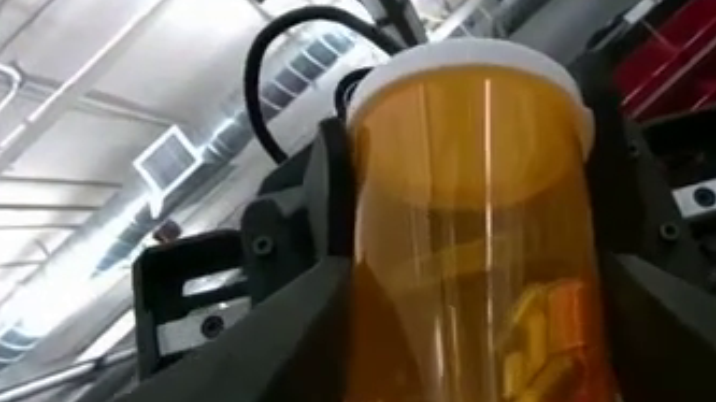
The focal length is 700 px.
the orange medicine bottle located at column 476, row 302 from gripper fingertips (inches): 0.6
